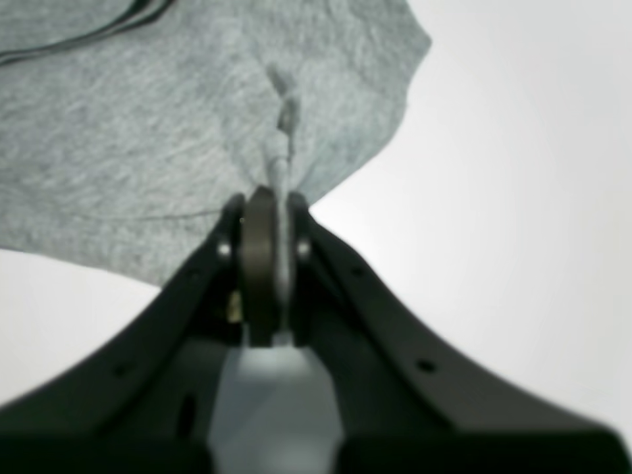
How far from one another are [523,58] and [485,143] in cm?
3.7

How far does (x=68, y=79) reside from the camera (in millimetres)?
118

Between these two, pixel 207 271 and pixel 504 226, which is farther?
pixel 504 226

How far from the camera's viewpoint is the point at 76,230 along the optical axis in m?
0.111

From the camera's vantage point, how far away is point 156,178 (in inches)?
4.60

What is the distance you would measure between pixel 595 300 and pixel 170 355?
0.454 ft

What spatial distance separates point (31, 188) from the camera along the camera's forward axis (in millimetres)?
112

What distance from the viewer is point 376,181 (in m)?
0.131

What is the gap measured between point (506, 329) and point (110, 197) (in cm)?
14.0

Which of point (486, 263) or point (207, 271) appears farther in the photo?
point (486, 263)

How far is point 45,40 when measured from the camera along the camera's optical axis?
0.390 ft

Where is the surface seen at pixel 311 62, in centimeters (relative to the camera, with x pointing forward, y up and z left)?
(12.6, 6.1, 0.2)

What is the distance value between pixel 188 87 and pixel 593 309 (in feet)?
0.517

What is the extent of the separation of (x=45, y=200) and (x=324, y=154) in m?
0.095

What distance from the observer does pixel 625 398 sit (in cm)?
12.7

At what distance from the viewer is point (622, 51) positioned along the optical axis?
0.148 metres

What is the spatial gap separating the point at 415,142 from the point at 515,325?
7.1 centimetres

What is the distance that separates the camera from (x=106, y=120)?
0.118m

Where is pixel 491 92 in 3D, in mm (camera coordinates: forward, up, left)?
(141, 53, -64)

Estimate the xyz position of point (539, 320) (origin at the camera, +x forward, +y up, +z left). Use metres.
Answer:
(0.129, -0.028, -0.074)
